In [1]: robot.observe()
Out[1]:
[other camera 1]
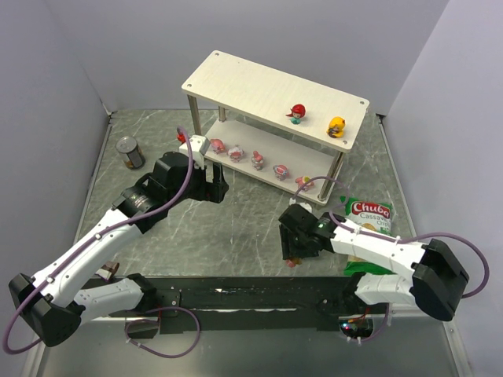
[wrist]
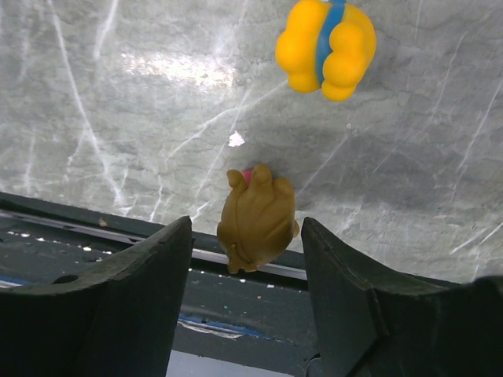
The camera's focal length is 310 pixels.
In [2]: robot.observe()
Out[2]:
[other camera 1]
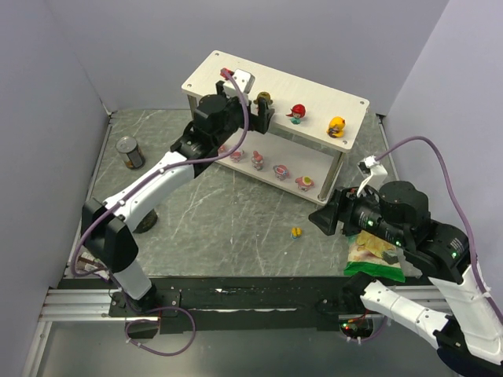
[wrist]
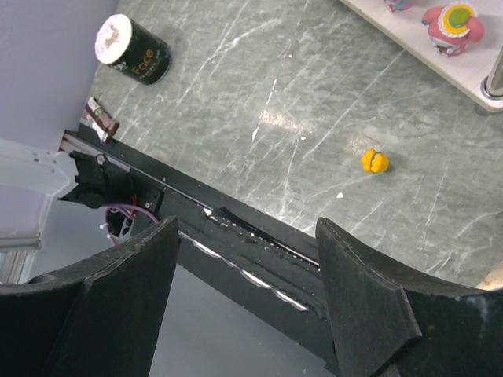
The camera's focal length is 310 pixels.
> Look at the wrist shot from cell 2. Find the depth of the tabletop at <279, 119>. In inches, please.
Approx. 20.0 in.
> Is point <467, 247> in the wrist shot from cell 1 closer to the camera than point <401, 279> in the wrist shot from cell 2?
No.
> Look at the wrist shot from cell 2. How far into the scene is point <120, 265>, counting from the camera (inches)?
Approx. 3.5 in.
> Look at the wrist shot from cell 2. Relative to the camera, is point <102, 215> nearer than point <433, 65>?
No.
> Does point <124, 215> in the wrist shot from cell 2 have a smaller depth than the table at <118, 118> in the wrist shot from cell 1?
No.
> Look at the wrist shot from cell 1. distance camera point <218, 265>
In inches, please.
Approx. 9.0 in.
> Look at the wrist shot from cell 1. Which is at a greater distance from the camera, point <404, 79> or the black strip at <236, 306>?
The black strip at <236, 306>.
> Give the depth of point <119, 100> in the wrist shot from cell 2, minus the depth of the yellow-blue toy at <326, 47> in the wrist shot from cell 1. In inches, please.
24.2 in.
